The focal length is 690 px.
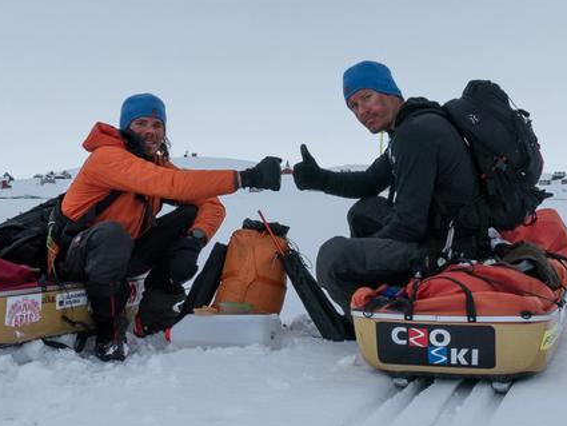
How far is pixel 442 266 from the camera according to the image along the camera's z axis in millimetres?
3464

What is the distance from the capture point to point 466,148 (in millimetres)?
3559

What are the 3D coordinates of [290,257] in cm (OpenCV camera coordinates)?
(4, 27, 427)

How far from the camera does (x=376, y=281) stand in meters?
3.83

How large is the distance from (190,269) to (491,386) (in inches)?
89.4

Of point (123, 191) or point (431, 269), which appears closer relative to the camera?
point (431, 269)

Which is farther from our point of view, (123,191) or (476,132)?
(123,191)

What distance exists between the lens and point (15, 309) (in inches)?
141

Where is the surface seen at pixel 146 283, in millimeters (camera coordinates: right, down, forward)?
(-941, 484, 4725)

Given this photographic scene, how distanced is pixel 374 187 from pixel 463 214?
1298 millimetres

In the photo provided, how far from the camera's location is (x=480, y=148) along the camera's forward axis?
354 cm

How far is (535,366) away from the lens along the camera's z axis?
2.93 meters

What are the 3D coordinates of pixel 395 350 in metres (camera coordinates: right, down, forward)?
(0.49, 0.60, 2.98)

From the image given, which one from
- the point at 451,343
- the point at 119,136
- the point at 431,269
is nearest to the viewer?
the point at 451,343

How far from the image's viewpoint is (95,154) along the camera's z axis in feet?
13.4

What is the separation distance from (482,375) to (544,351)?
29cm

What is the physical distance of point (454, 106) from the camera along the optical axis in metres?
3.61

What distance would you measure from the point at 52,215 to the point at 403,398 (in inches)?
100.0

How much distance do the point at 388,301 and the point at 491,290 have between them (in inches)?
17.2

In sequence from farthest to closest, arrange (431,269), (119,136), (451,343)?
(119,136) > (431,269) > (451,343)

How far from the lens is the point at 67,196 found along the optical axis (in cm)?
427

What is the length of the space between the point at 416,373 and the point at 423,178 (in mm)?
982
